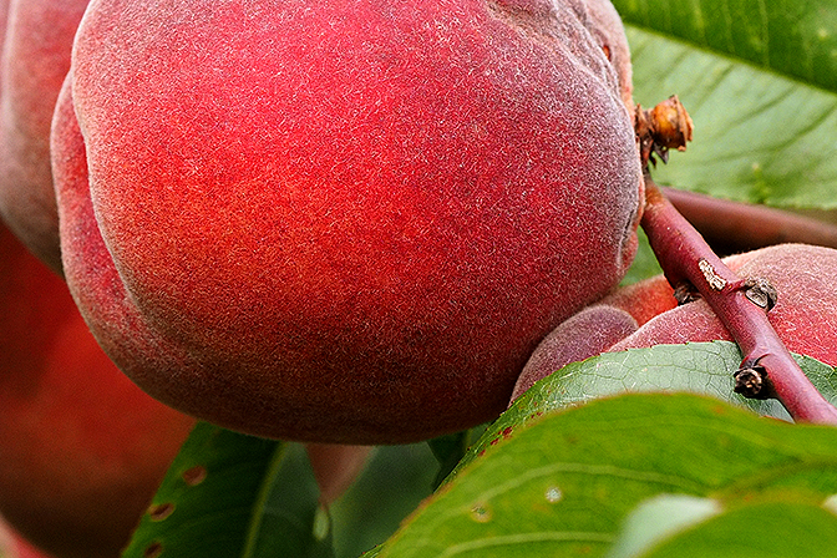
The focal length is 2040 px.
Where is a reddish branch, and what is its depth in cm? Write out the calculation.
Pixel: (720, 279)
Opposite edges: (634, 118), (801, 420)
Span in pixels = sqrt((801 - 634)^2 + (420 - 118)^2) = 345 px
Real span ≈ 3.8 cm
Depth = focal length * real span / span in pixels = 2040 * 3.8 / 345 = 22.5 cm
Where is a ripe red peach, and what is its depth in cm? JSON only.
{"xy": [344, 152], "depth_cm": 22.6}
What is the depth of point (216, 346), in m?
0.24
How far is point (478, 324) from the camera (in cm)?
23.1
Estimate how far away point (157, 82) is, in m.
0.23
